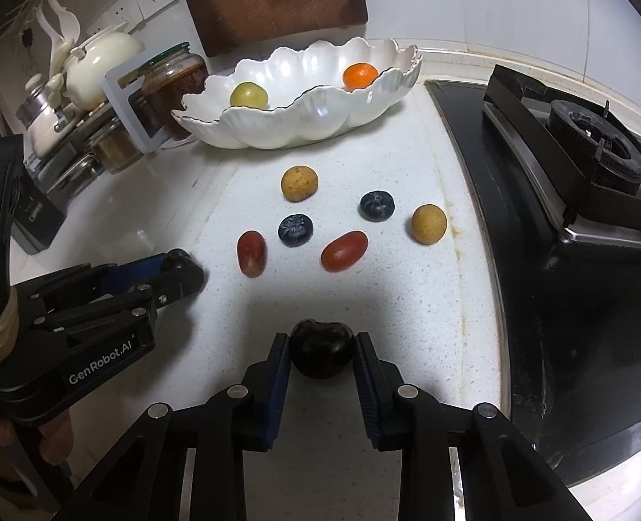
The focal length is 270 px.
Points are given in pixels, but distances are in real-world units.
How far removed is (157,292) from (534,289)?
0.209 m

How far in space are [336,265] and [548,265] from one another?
0.437ft

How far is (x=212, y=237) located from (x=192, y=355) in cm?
9.4

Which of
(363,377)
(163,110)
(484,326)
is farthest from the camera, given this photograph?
(163,110)

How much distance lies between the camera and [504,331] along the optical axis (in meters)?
0.112

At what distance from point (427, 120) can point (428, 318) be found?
0.711 ft

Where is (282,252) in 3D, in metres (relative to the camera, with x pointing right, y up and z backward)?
(-0.025, 0.005, -0.174)

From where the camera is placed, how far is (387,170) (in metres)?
0.202

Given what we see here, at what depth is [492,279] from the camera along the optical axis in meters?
0.132

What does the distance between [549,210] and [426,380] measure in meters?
0.145

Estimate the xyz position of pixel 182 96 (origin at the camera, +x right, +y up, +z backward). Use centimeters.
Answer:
(-19.0, 22.7, -28.8)

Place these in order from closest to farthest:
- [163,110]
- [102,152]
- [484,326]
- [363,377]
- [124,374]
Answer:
[363,377] → [484,326] → [124,374] → [163,110] → [102,152]

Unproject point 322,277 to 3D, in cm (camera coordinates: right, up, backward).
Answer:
(0.1, -1.0, -15.7)

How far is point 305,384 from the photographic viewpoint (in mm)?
123

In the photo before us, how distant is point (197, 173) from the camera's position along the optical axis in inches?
10.60

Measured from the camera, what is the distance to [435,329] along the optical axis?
0.409 feet

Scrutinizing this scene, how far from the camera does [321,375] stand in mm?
112

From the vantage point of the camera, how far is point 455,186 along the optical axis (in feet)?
0.585

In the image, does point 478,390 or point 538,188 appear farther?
point 538,188

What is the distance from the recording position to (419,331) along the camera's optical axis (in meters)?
0.126

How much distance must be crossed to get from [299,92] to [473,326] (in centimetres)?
36.4

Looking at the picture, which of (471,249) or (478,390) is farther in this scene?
(471,249)

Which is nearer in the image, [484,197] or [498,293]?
[498,293]
